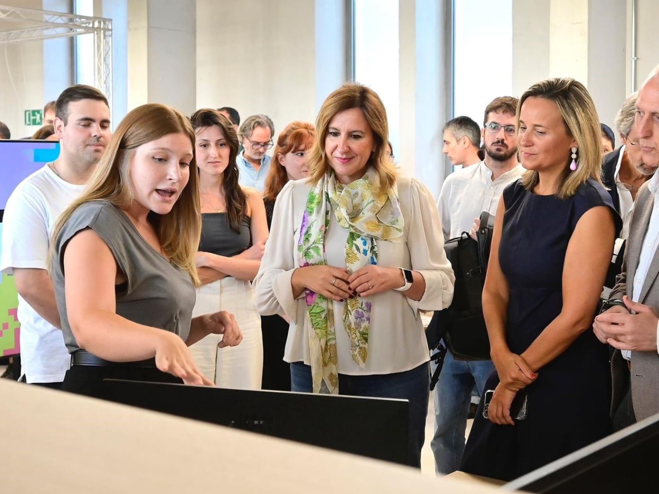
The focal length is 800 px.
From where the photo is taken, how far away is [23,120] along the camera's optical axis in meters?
12.4

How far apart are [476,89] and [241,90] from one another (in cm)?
291

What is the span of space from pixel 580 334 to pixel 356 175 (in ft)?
3.00

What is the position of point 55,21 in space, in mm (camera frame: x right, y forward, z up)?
(-3454, 10219, 2845)

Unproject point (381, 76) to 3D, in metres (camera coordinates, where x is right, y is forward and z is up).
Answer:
(0.57, 8.74, 1.87)

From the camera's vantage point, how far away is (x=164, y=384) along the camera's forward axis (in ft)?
4.26

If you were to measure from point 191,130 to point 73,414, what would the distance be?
1.81 m

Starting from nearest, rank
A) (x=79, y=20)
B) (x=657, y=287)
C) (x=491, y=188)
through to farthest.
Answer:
1. (x=657, y=287)
2. (x=491, y=188)
3. (x=79, y=20)

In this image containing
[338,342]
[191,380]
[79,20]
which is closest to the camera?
[191,380]

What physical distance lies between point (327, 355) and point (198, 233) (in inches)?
25.1

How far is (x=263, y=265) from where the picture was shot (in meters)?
2.70

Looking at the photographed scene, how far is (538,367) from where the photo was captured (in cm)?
223

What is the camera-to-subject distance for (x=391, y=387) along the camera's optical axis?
8.34ft

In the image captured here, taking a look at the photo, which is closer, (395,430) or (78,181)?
(395,430)

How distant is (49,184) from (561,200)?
1618 millimetres

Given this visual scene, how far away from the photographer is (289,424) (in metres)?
1.21

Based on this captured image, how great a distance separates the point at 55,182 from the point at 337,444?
182 centimetres

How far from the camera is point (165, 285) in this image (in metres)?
1.93

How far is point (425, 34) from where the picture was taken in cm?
802

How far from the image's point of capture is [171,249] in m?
2.06

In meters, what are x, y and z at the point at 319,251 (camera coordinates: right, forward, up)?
(-0.03, 2.58, -0.01)

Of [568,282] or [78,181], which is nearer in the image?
[568,282]

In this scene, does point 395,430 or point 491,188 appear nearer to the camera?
point 395,430
